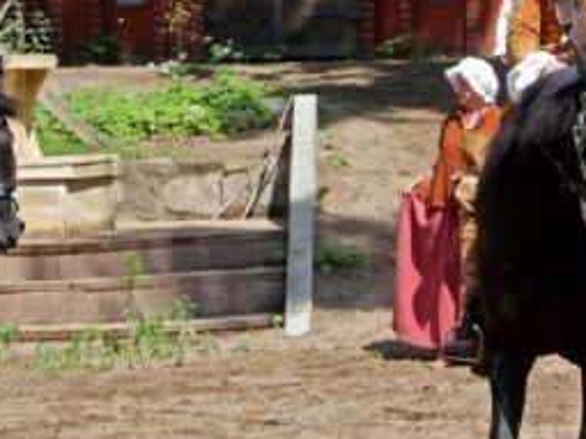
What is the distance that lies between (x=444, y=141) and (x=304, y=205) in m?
2.87

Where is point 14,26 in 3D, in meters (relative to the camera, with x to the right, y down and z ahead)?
(-2.51, -1.74, 24.69)

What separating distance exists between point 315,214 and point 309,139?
1.02 meters

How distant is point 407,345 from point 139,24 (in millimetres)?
11424

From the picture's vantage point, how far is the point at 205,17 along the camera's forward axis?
26242 millimetres

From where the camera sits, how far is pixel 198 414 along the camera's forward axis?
13.6m

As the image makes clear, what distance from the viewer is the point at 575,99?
8.83 metres

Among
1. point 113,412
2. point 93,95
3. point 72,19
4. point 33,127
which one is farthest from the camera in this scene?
point 72,19

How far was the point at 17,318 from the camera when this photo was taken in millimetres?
15957

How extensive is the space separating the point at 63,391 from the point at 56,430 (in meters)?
1.32

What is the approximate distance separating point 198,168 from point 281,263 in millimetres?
2289

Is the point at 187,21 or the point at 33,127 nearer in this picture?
the point at 33,127

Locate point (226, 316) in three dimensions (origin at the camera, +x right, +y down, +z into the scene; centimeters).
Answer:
(-40, 58, 1642)

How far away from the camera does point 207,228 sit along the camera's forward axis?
1757 cm

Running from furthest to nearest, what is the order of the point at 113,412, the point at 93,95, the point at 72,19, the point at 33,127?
the point at 72,19 > the point at 93,95 > the point at 33,127 > the point at 113,412

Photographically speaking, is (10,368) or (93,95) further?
(93,95)

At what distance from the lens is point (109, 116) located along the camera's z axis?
68.9ft

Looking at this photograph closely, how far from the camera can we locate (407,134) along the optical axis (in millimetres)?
20612

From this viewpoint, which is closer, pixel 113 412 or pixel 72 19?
pixel 113 412

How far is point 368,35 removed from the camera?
26.2m

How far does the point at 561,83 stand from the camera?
8.94 meters

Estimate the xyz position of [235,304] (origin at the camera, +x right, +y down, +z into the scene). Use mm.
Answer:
(-345, 511, 16527)

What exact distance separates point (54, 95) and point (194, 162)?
1.49m
